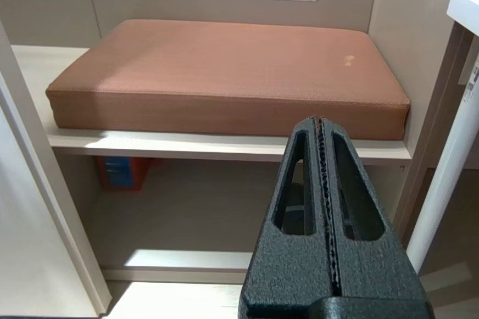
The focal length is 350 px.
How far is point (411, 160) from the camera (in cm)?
66.9
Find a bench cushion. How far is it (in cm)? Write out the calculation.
Position in the image: (226, 73)
Edge pixels: (63, 72), (399, 85)
Apparent size = √((399 − 63)² + (85 − 72)²) = 336 px
Physical size ≈ 67.8 cm
Depth = focal length × physical size / apparent size = 350 × 67.8 / 336 = 70.6 cm
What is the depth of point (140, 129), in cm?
69.5
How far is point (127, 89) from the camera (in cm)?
65.6
